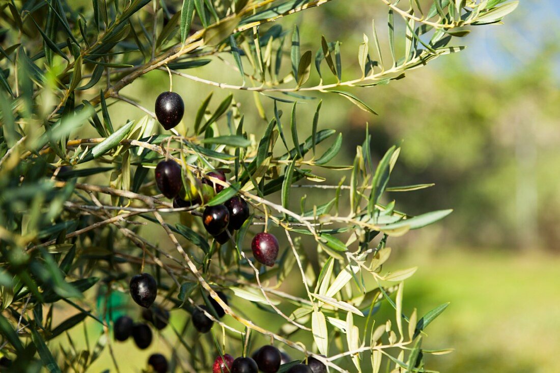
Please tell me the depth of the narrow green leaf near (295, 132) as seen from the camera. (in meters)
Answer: Roughly 0.496 meters.
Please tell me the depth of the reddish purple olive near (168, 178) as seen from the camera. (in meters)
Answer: Roughly 0.466 meters.
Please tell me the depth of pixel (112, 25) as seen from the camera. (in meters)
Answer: Roughly 0.510 meters.
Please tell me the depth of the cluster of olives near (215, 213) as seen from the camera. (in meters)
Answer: Roughly 0.477 meters.
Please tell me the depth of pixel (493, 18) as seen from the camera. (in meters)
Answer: Roughly 0.498 meters.
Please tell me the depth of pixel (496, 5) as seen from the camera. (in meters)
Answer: Roughly 0.503 meters.
